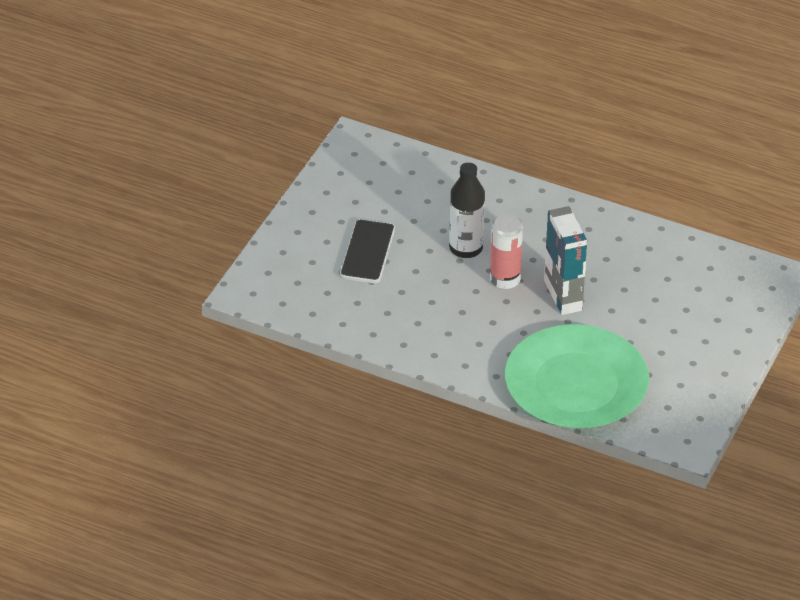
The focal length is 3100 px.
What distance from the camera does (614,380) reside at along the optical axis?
5.205 meters

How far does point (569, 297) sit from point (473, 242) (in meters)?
0.213

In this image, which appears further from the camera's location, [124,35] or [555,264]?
[124,35]

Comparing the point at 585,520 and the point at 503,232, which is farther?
the point at 585,520

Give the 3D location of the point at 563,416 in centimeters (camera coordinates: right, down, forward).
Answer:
(27.1, 19.3, 513.5)

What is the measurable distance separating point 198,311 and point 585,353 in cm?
119.0

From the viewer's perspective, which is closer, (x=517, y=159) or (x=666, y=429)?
(x=666, y=429)

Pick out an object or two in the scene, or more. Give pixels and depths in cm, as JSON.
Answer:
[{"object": "box", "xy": [565, 260], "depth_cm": 523.0}, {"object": "plate", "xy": [577, 376], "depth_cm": 521.1}]

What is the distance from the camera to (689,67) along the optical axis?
6.748 m

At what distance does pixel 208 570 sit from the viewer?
5.712m

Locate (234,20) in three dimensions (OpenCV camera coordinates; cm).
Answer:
(-36.6, -61.7, 685.1)

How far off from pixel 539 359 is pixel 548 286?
0.178 metres

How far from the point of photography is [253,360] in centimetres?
610.0

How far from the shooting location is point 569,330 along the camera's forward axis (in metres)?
5.270

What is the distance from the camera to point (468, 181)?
5.316m

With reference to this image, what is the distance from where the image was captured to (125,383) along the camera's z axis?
19.856 ft

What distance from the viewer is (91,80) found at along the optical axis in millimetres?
6702

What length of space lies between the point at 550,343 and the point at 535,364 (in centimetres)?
5.3
